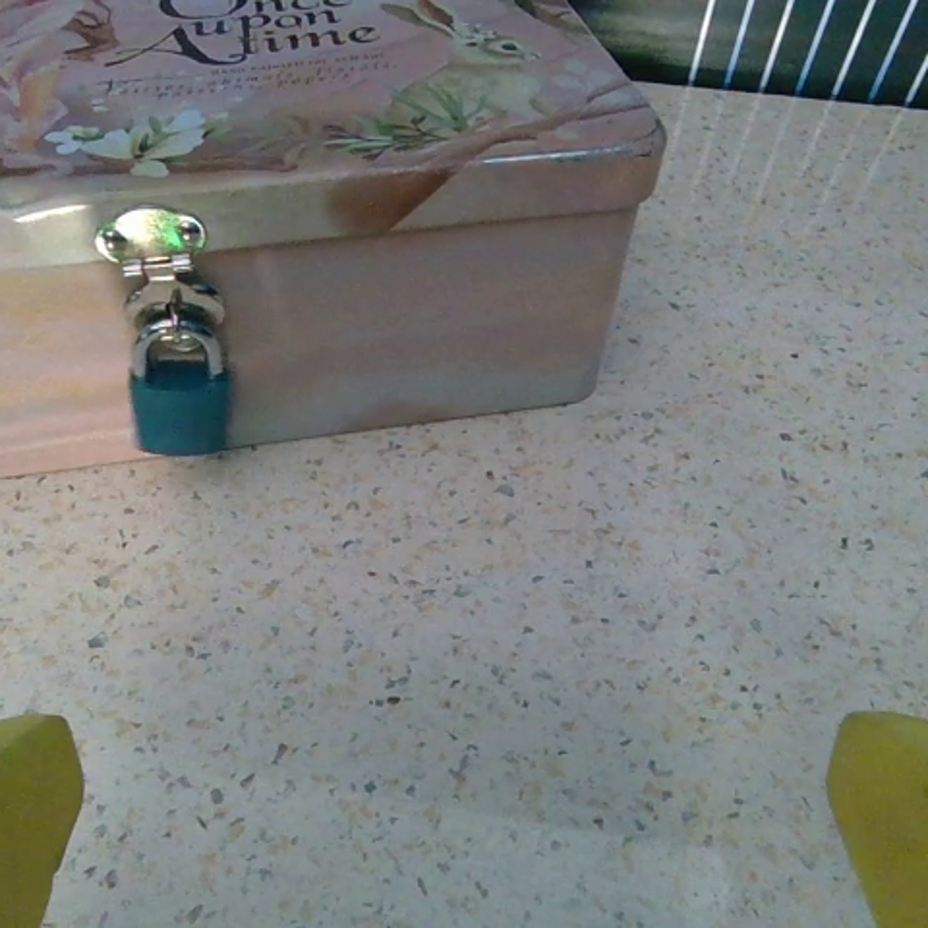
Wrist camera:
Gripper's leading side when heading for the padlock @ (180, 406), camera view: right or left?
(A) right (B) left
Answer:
(B)
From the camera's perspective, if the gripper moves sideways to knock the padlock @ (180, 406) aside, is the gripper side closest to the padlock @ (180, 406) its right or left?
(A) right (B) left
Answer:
(B)
